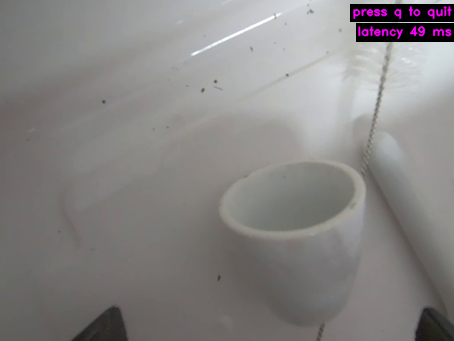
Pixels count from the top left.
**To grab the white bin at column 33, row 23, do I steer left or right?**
left

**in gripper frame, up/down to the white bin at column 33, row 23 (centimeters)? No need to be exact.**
up: 8

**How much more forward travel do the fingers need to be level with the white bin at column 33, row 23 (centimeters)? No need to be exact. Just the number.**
4

